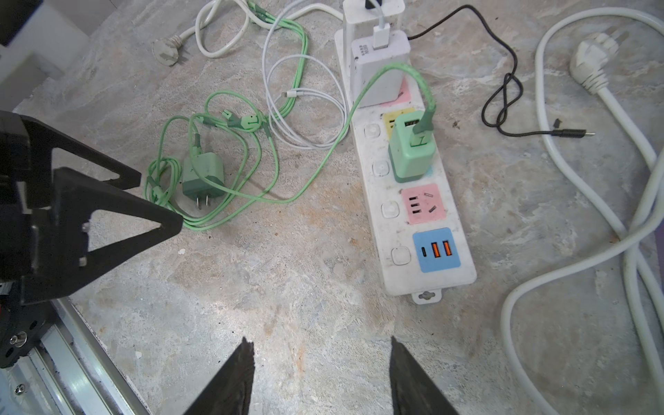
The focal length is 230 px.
Q: A stop to keep the white strip located at 371,190 from being dragged toward the gripper should go on which side of the white strip located at 371,190, right or left, in the camera's view?
A: Left.
Q: Turning the photo 90 degrees so its left edge becomes the bottom, would the pink socket located at 424,205 be below or above the gripper?
A: Above.
